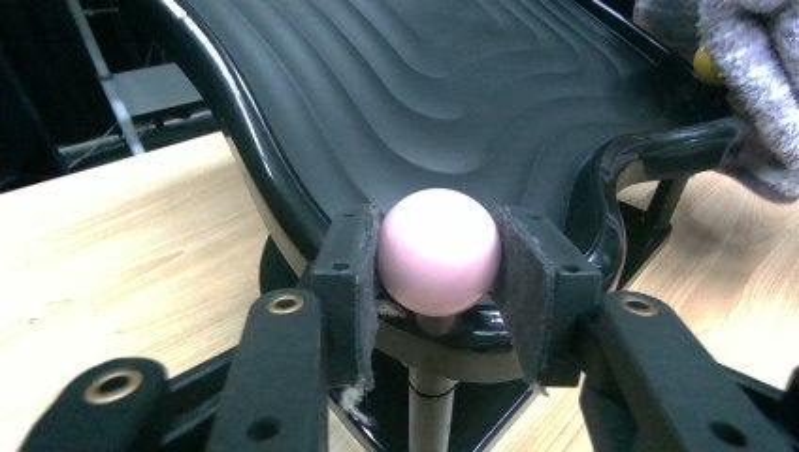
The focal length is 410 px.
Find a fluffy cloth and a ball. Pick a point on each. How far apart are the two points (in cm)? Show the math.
Fluffy cloth: pixel (747, 29), depth ≈ 20.4 cm
Ball: pixel (440, 236), depth ≈ 8.9 cm
Gap in the image plane ≈ 19.4 cm
Depth gap = 20.4 − 8.9 = 11.5 cm
Distance = √(gap in the image plane² + depth gap²) = √(19.4² + 11.5²) = 22.6 cm
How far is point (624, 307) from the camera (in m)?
0.07
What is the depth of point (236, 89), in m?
0.14
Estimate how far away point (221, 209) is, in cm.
34.5
